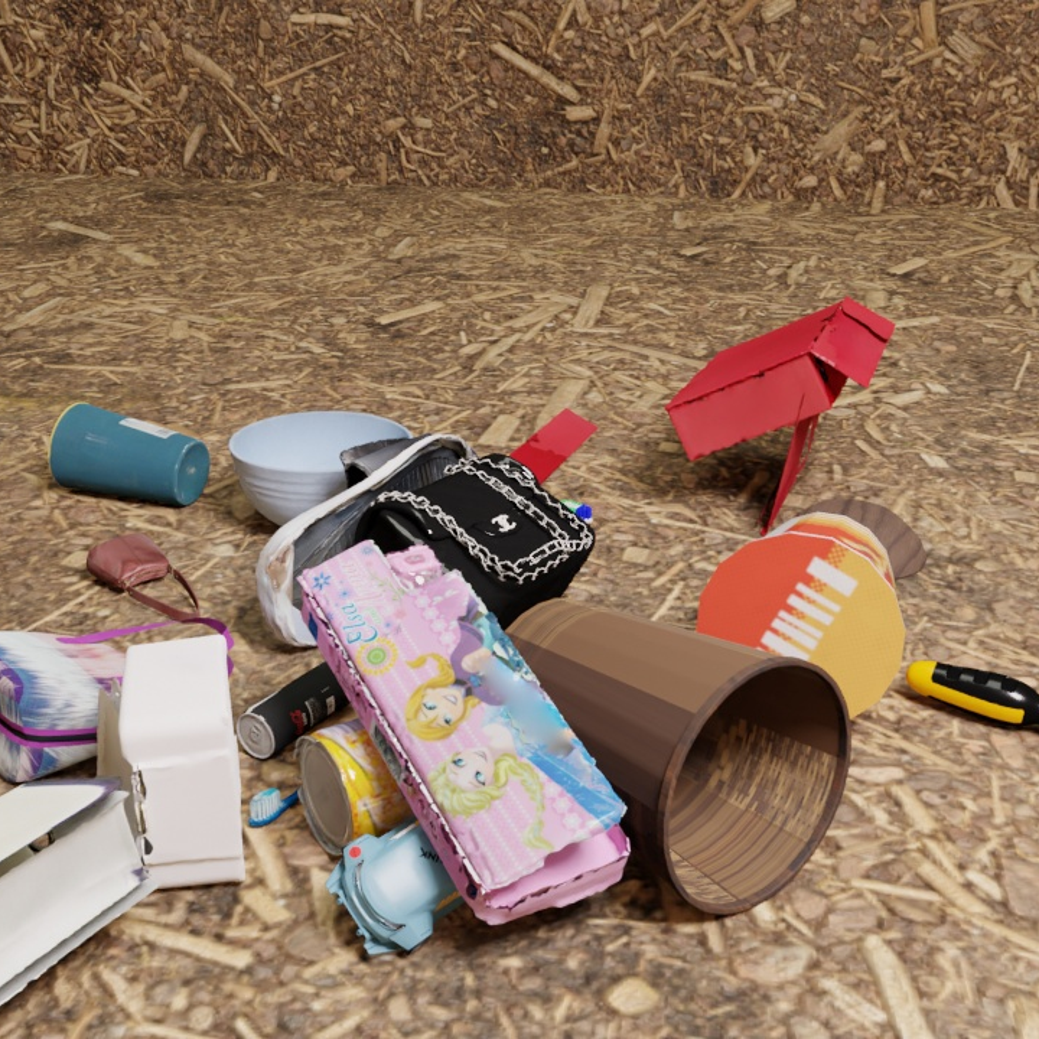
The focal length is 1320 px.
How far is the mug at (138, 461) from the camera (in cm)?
115.6
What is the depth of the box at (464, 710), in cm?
67.4
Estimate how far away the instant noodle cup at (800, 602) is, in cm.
86.2
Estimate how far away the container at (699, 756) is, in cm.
71.2
